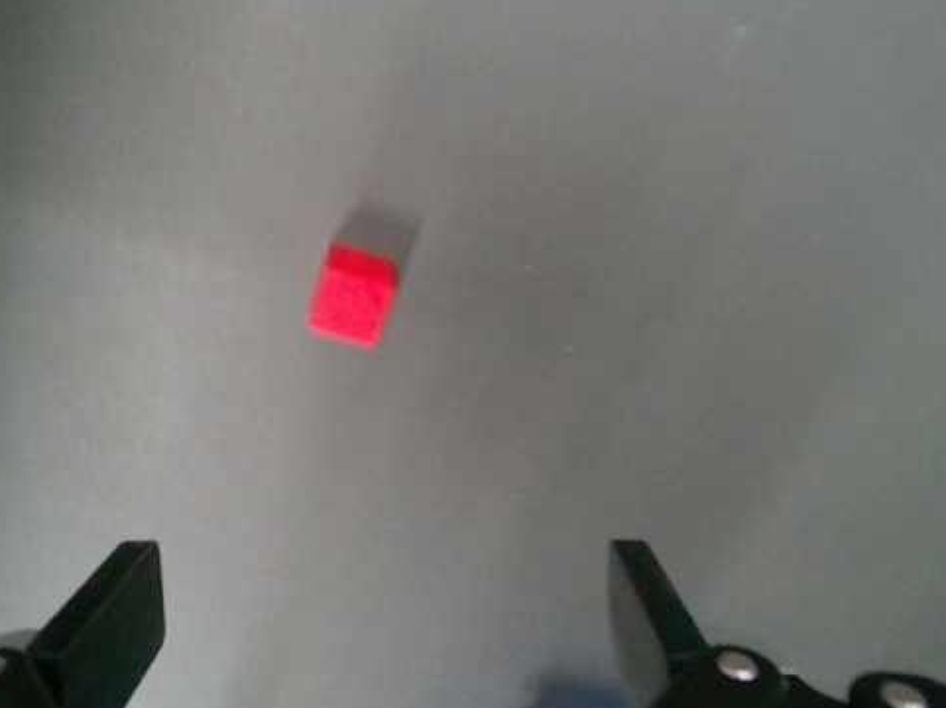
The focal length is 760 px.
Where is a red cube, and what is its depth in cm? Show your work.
Pixel: (356, 288)
Opposite edges: (338, 339), (367, 253)
Apparent size = √((367 − 338)² + (339 − 253)²) = 91 px
True size ≈ 4.7 cm
Distance = focal length × true size ÷ apparent size = 760 × 4.7 ÷ 91 = 39.3 cm
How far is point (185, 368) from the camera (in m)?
0.428
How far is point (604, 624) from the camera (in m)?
0.532
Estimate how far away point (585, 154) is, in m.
0.384
